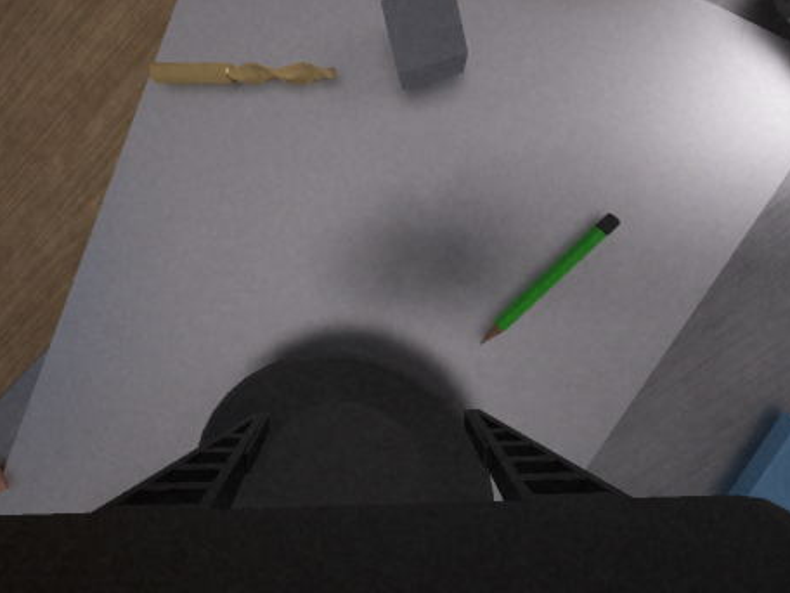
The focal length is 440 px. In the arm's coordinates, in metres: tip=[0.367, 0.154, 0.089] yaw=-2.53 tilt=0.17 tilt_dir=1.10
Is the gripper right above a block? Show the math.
Block: at (425, 33)
Going straight down, the gripper lands at: (391, 337)
Offset right in the picture: about 0.018 m
Offset up in the picture: about 0.153 m
Picture right, in the arm's axes = (cos(yaw), sin(yaw)) = (cos(-2.53), sin(-2.53)) = (-0.819, -0.574)
Picture up, in the arm's axes = (-sin(yaw), cos(yaw)) = (0.574, -0.819)
Move = offset right * picture right + offset up * picture up = 0.018 * (-0.819, -0.574) + 0.153 * (0.574, -0.819) = (0.073, -0.136) m
New position = tip + move = (0.367, 0.154) + (0.073, -0.136) = (0.440, 0.018) m
Length of the move = sqrt(0.073^2 + (-0.136)^2) = 0.154 m
Lined up (within 0.02 m)? 0.154 >= 0.02, so no
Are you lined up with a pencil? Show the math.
Pencil: at (553, 274)
Going straight down, the gripper lands at: (391, 337)
Offset right in the picture: about 0.086 m
Offset up in the picture: about 0.040 m
Picture right, in the arm's axes = (cos(yaw), sin(yaw)) = (cos(-2.53), sin(-2.53)) = (-0.819, -0.574)
Picture up, in the arm's axes = (-sin(yaw), cos(yaw)) = (0.574, -0.819)
Move = offset right * picture right + offset up * picture up = 0.086 * (-0.819, -0.574) + 0.040 * (0.574, -0.819) = (-0.047, -0.082) m
New position = tip + move = (0.367, 0.154) + (-0.047, -0.082) = (0.320, 0.072) m
Length of the move = sqrt((-0.047)^2 + (-0.082)^2) = 0.095 m
Lined up (within 0.02 m)? 0.095 >= 0.02, so no
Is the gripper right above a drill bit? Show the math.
Drill bit: at (238, 73)
Going straight down, the gripper lands at: (391, 337)
Offset right in the picture: about -0.082 m
Offset up in the picture: about 0.146 m
Picture right, in the arm's axes = (cos(yaw), sin(yaw)) = (cos(-2.53), sin(-2.53)) = (-0.819, -0.574)
Picture up, in the arm's axes = (-sin(yaw), cos(yaw)) = (0.574, -0.819)
Move = offset right * picture right + offset up * picture up = -0.082 * (-0.819, -0.574) + 0.146 * (0.574, -0.819) = (0.151, -0.073) m
New position = tip + move = (0.367, 0.154) + (0.151, -0.073) = (0.518, 0.081) m
Length of the move = sqrt(0.151^2 + (-0.073)^2) = 0.168 m
Lined up (within 0.02 m)? 0.168 >= 0.02, so no
